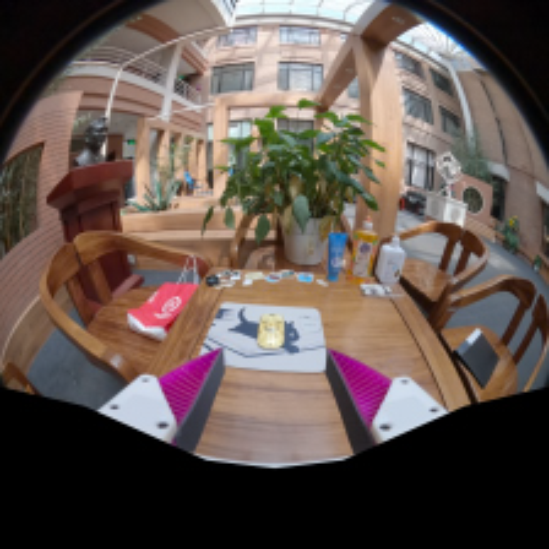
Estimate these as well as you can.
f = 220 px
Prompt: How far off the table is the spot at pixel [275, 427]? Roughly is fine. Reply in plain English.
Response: Measured up from the table, the spot at pixel [275, 427] is at 0 centimeters.

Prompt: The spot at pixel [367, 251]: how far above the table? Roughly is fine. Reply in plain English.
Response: The spot at pixel [367, 251] is 11 centimeters above the table.

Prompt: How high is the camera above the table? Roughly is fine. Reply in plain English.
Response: The camera is 34 centimeters above the table.

